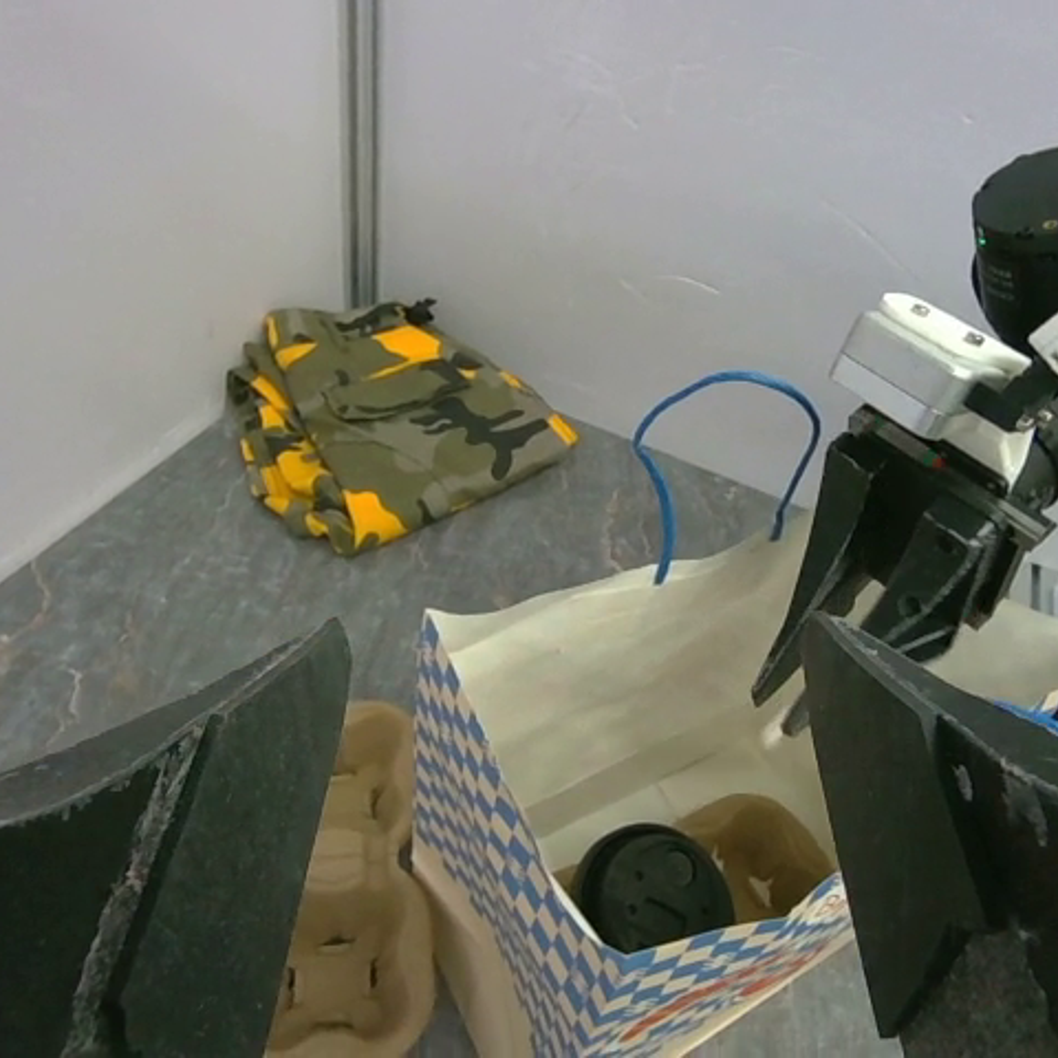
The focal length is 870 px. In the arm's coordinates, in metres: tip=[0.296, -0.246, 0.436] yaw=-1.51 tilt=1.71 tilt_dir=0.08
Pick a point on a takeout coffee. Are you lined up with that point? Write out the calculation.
Takeout coffee: pixel (653, 884)
Where the gripper would land if lowered vertically: below the image
Offset right in the image ~ 0.074 m
Offset up in the image ~ 0.101 m
Image right, in the arm's axes = (cos(yaw), sin(yaw)) = (cos(-1.51), sin(-1.51)) = (0.061, -0.998)
Image up, in the arm's axes = (-sin(yaw), cos(yaw)) = (0.998, 0.061)
Move = offset right * image right + offset up * image up = 0.074 * (0.061, -0.998) + 0.101 * (0.998, 0.061) = (0.105, -0.068) m
Goal = tip + move = (0.296, -0.246) + (0.105, -0.068) = (0.401, -0.314) m
Length of the move = sqrt(0.105**2 + (-0.068)**2) = 0.125 m
Lined up (within 0.02 m)? 0.125 >= 0.02, so no
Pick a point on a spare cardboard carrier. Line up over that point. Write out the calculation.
Spare cardboard carrier: pixel (362, 926)
Where the gripper would land if lowered vertically: below the image
Offset right in the image ~ -0.076 m
Offset up in the image ~ 0.114 m
Image right, in the arm's axes = (cos(yaw), sin(yaw)) = (cos(-1.51), sin(-1.51)) = (0.061, -0.998)
Image up, in the arm's axes = (-sin(yaw), cos(yaw)) = (0.998, 0.061)
Move = offset right * image right + offset up * image up = -0.076 * (0.061, -0.998) + 0.114 * (0.998, 0.061) = (0.109, 0.083) m
Goal = tip + move = (0.296, -0.246) + (0.109, 0.083) = (0.405, -0.163) m
Length of the move = sqrt(0.109**2 + 0.083**2) = 0.137 m
Lined up already (within 0.02 m)? 0.137 >= 0.02, so no
